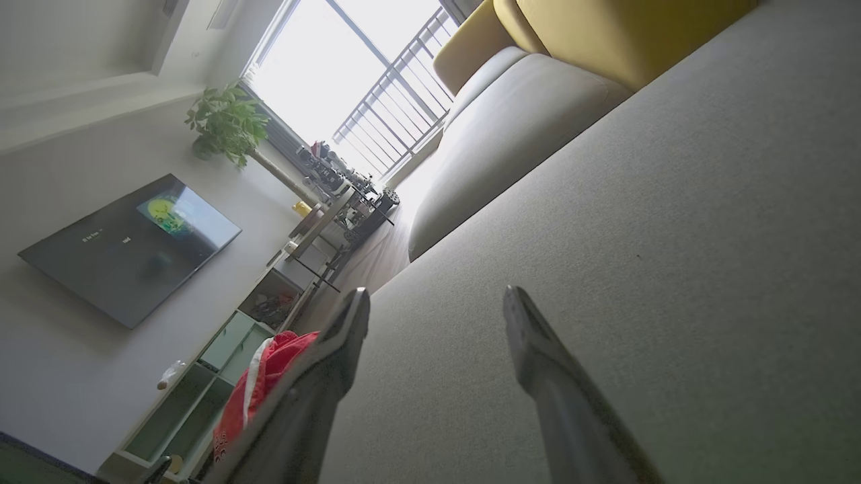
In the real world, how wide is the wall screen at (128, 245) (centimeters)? 77.9
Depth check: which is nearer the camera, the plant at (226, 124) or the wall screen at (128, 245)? wall screen
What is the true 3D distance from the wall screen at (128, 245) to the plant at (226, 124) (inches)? 60.2
